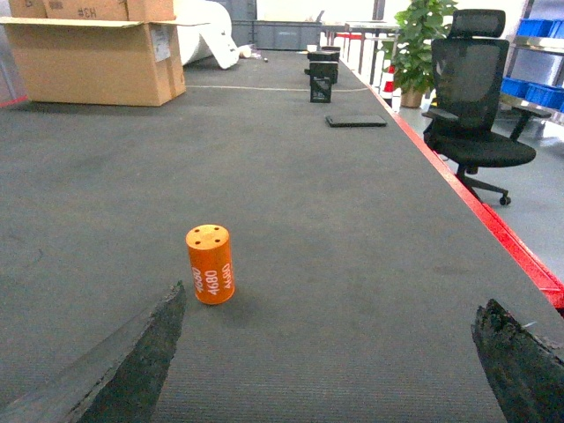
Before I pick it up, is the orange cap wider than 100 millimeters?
Nope.
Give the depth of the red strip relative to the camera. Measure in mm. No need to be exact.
About 587 millimeters.
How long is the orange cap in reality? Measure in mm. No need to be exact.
About 90 millimeters.
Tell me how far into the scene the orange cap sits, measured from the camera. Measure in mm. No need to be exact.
About 363 millimeters.
